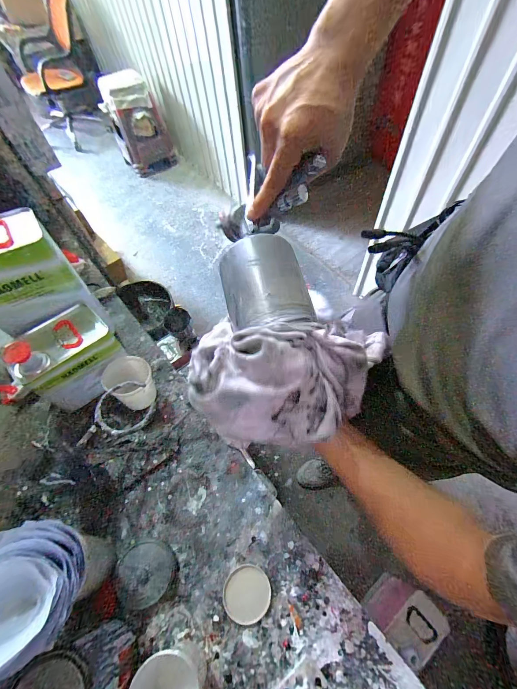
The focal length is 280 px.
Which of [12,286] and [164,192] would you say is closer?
[12,286]

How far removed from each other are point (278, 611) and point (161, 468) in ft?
1.07

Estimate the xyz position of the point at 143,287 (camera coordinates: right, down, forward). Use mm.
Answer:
(-493, -236, 1280)

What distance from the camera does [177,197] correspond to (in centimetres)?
220.0

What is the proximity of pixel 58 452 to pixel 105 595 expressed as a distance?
294 millimetres

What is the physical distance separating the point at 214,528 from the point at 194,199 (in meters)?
2.19

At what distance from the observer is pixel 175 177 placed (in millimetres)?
2322

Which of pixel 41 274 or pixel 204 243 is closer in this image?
pixel 41 274

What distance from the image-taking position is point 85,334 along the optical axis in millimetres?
574

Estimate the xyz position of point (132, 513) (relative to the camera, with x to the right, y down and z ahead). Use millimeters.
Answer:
(-238, 324, 523)

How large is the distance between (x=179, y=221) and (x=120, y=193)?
55.3cm

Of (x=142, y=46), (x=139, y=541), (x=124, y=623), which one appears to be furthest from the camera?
(x=142, y=46)

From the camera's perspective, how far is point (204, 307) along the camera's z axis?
1675 mm

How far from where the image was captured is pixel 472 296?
0.773 ft

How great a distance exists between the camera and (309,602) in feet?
1.42

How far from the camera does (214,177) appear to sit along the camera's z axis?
7.198 ft

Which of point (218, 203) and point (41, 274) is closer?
point (41, 274)

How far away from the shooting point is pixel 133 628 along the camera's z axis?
413 millimetres

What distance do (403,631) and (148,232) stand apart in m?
2.30

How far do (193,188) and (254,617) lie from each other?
238.6 cm

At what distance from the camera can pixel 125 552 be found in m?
0.48

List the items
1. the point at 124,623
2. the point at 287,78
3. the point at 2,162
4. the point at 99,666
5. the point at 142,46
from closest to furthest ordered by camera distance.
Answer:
1. the point at 287,78
2. the point at 99,666
3. the point at 124,623
4. the point at 2,162
5. the point at 142,46

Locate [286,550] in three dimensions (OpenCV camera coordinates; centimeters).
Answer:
(5.1, 37.3, 47.6)
